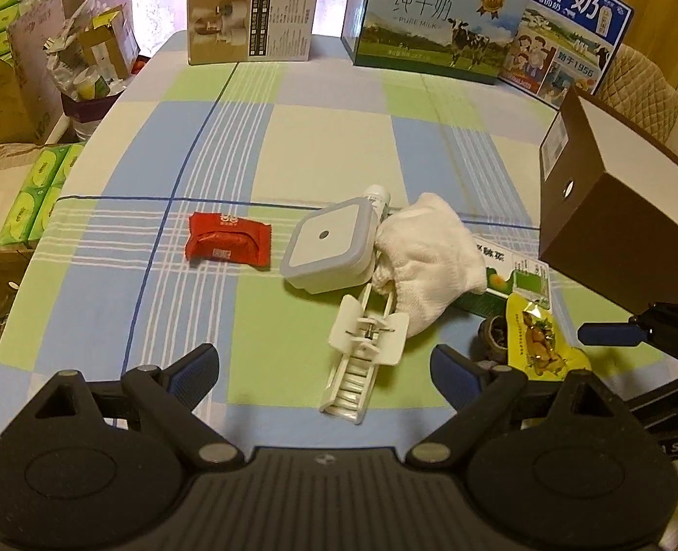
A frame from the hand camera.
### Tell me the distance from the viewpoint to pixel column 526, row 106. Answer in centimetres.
Roughly 54.4 centimetres.

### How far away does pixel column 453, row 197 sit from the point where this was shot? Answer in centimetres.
Maybe 35.6 centimetres.

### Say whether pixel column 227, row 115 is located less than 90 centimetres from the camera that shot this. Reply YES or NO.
YES.

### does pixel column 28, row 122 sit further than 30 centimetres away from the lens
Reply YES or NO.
YES.

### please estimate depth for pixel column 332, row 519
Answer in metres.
It's roughly 0.046 metres from the lens.

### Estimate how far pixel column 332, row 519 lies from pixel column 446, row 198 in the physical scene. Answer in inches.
I get 13.5 inches.

